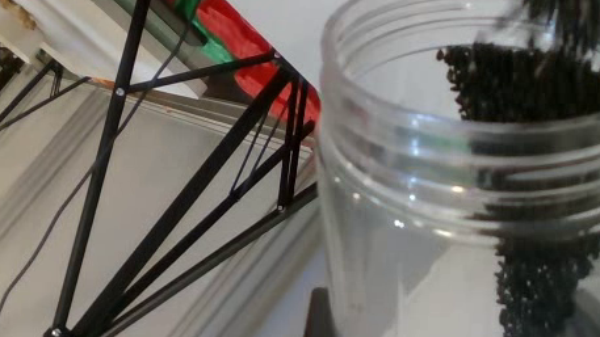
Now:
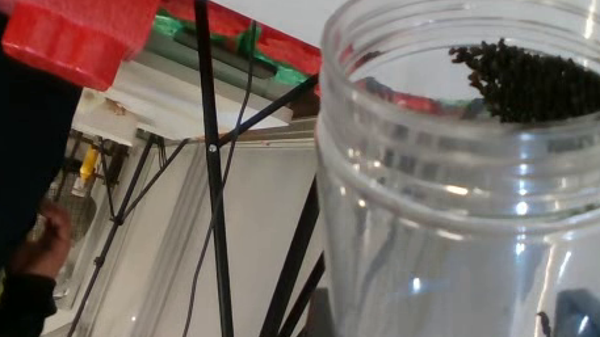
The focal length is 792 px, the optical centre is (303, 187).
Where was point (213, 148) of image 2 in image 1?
[120, 92]
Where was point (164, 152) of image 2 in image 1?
[59, 83]
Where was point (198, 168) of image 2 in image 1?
[90, 110]
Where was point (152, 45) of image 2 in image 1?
out of view
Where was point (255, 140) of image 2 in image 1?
[157, 104]
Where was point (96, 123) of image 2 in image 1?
out of view
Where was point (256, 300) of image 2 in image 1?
[104, 259]
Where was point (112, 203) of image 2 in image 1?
out of view
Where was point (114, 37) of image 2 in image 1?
out of view
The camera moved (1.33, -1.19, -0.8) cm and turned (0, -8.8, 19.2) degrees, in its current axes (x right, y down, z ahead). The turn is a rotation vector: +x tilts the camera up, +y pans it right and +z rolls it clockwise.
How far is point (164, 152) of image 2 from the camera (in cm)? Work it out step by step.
Match in image 1: (59, 83)
Lens distortion: small
With the camera's turn undone = (59, 83) rotated by (0, 8.8, -19.2) degrees = (165, 150)
Shift in y = 150 − 152 = -2 px, too small to triangulate
Depth ≈ 332.7 cm
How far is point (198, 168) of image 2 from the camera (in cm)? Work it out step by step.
Match in image 1: (90, 110)
Lens distortion: small
With the camera's turn undone = (90, 110) rotated by (0, 8.8, -19.2) degrees = (201, 165)
Shift in x = 201 − 198 = 3 px, too small to triangulate
Depth ≈ 297.5 cm
